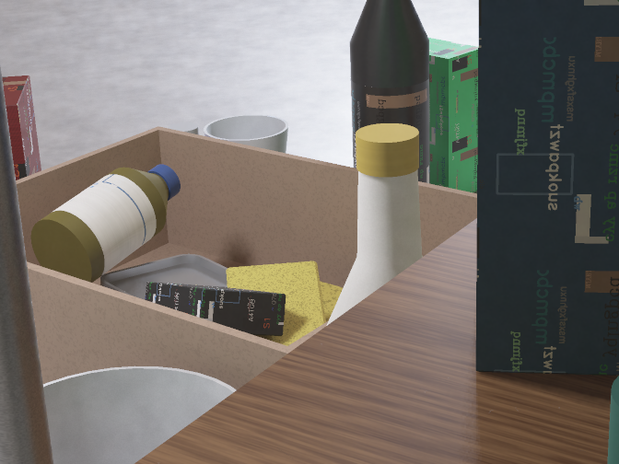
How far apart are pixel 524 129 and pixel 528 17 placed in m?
0.029

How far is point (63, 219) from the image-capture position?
1.006 metres

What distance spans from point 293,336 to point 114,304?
13.4 centimetres

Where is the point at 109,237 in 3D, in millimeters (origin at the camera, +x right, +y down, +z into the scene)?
(-157, 5, 1018)

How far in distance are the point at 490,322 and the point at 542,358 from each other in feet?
0.059

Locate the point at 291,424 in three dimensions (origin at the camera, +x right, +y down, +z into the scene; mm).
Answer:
(-5, 51, 346)

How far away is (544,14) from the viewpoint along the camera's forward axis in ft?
1.074

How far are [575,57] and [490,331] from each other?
80 millimetres

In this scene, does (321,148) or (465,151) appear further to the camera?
(321,148)

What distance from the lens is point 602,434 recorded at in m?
0.336

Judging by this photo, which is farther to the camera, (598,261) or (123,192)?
(123,192)

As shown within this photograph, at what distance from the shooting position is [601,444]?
331mm

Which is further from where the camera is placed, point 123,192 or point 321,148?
point 321,148

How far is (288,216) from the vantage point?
117.4 centimetres

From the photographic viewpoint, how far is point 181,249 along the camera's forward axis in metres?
1.268

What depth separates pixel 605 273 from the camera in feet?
1.154

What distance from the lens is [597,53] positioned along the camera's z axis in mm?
329
